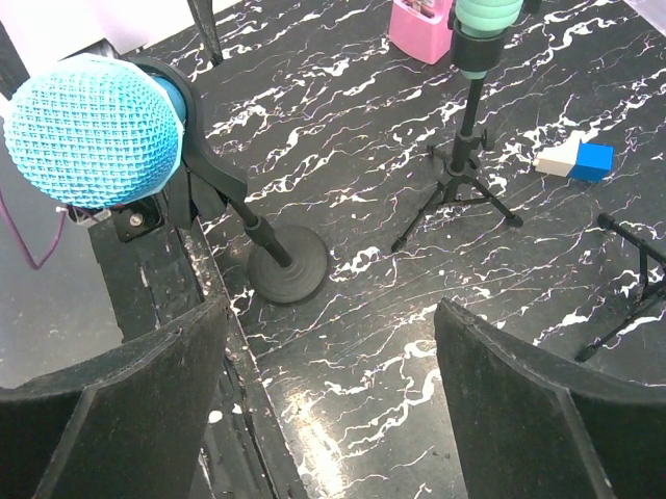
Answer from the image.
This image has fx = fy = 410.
Which side should I shove the ribbed mint-green plastic microphone at pixel (x=484, y=18) from, left or right, so it slides out of the frame across the closer side edge?
A: right
B: left
B
Reading the camera's view from left to right, is the gripper reached after the ribbed mint-green plastic microphone at pixel (x=484, y=18)?
A: yes
B: no
B
